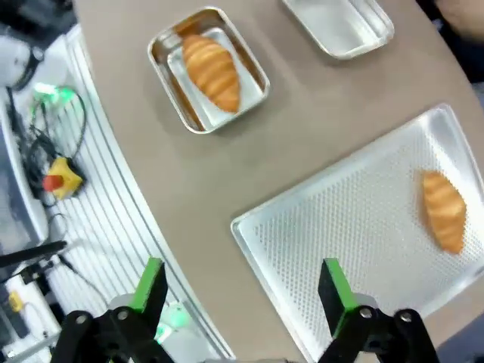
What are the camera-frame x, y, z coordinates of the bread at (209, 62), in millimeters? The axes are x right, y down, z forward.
(-47, -177, 362)
